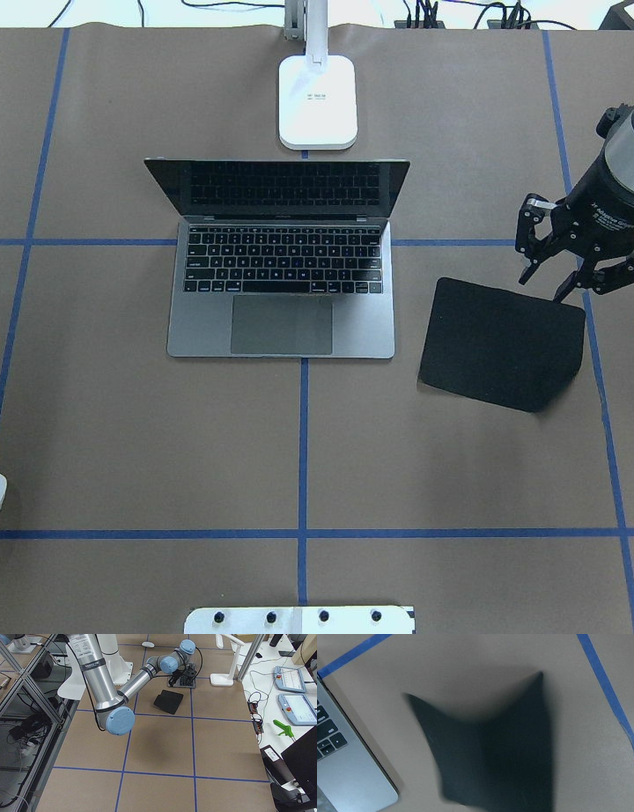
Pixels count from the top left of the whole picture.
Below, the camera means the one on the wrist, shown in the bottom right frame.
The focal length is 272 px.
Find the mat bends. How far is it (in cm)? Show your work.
Location: (499, 755)
Endpoints: (439, 769), (552, 750)
Apparent span = sqrt((552 - 439)^2 + (769 - 750)^2) = 115 px
True span: about 13.6 cm
Distance from the camera = focal length * true span / apparent span = 272 * 13.6 / 115 = 32.2 cm
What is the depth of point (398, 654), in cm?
29.7
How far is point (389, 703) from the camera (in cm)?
31.3
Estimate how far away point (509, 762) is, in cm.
32.0
